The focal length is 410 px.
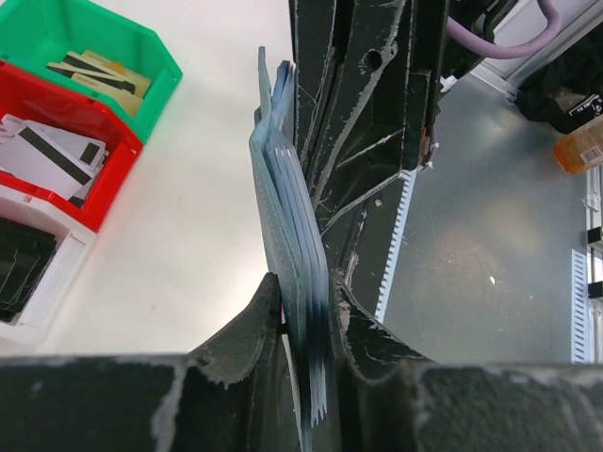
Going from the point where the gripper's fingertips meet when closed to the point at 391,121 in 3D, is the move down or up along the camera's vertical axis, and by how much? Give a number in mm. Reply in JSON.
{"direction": "up", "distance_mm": 70}

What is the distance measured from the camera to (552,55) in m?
0.754

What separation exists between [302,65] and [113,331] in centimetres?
37.2

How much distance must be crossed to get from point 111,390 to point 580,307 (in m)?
0.824

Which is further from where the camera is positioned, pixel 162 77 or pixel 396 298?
pixel 396 298

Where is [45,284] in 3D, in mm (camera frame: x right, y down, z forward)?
(-242, 56, 388)

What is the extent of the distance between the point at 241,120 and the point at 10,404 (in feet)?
1.876

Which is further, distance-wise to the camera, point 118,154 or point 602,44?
point 602,44

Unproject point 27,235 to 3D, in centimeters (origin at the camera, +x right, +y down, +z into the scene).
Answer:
(-27.8, 1.0, 41.7)

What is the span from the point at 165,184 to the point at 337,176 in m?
0.371

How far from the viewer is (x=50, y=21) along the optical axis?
1.634 feet

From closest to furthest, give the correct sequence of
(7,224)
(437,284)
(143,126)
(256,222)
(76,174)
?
(7,224), (76,174), (143,126), (256,222), (437,284)

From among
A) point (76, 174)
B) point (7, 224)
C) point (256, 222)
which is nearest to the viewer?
point (7, 224)

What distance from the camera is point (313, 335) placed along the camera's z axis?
11.2 cm

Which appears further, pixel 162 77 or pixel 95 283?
pixel 162 77

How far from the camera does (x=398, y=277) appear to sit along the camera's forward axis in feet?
1.882

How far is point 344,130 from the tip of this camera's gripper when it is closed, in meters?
0.066

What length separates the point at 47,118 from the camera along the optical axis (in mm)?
462

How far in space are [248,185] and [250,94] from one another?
147 mm

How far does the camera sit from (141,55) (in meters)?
0.513

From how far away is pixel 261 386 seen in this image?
63mm

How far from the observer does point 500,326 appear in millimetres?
607

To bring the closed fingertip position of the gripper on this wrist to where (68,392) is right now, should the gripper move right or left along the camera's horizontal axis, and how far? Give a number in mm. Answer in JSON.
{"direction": "left", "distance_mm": 20}

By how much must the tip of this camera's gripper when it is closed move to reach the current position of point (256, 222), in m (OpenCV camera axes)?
(-0.059, -0.023, 0.382)

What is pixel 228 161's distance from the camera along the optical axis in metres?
0.547

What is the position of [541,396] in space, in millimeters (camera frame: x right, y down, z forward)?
(19, 14, 32)

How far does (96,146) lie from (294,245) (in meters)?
0.440
